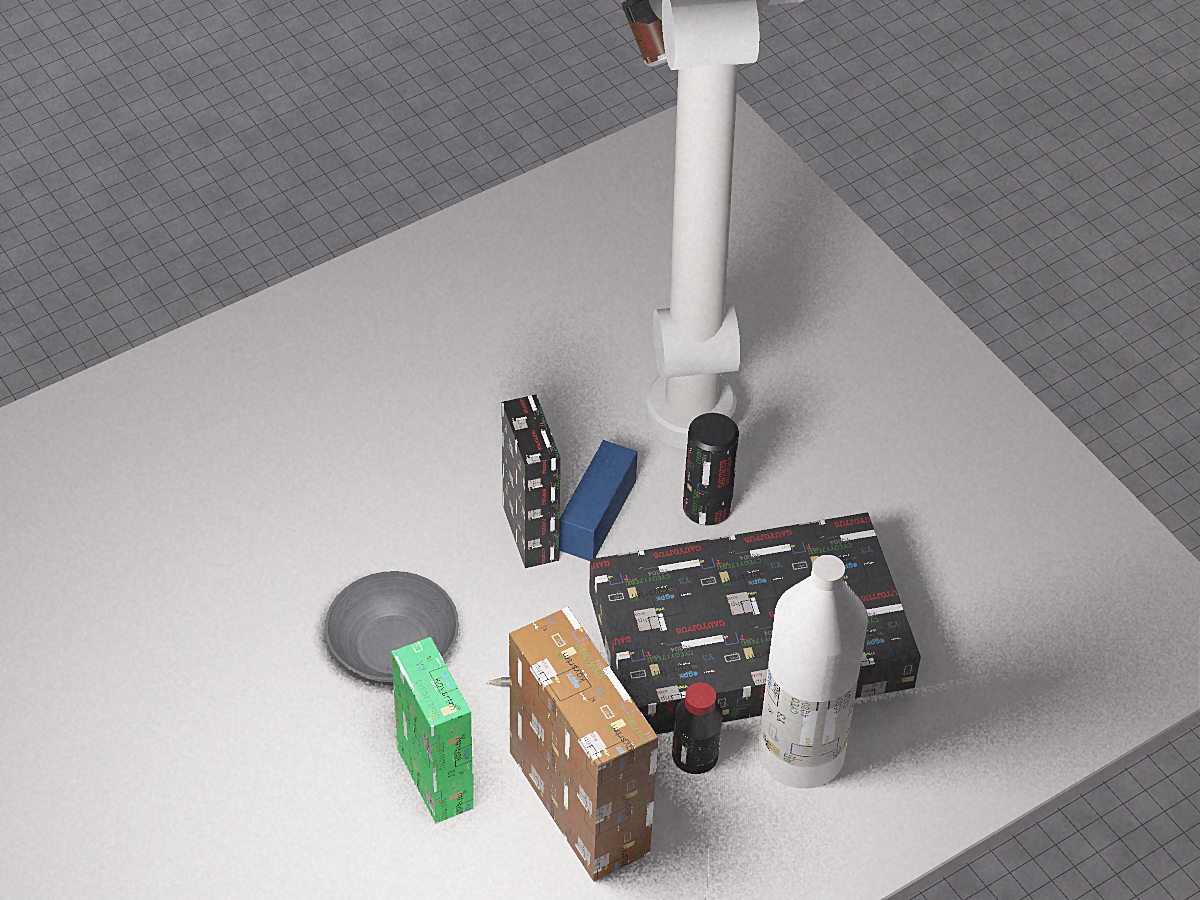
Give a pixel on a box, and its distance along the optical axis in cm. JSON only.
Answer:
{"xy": [530, 480], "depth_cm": 273.0}

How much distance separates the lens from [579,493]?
2.841 metres

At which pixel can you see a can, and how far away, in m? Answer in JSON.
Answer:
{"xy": [710, 468], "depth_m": 2.806}

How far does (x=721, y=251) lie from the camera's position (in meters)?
2.767

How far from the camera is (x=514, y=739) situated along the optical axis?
2.663 m

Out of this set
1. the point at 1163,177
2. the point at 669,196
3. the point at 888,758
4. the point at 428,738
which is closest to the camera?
the point at 428,738

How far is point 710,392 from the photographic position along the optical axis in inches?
114.74

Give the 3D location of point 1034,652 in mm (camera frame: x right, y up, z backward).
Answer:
(453, -211, -2791)

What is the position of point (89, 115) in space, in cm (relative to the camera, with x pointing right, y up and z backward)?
(-84.4, 55.3, -442.4)

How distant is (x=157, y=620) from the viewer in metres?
2.791

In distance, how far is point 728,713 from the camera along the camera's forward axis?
8.908ft

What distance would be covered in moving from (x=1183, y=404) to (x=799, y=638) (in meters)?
1.748

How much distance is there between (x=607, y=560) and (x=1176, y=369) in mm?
1624

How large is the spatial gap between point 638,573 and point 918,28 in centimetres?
208.5

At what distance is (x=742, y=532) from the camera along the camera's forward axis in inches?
113.46

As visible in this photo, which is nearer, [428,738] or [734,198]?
[428,738]

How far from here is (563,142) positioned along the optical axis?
441.0 centimetres

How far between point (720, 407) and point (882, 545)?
0.781ft

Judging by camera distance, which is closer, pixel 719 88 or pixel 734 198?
pixel 719 88
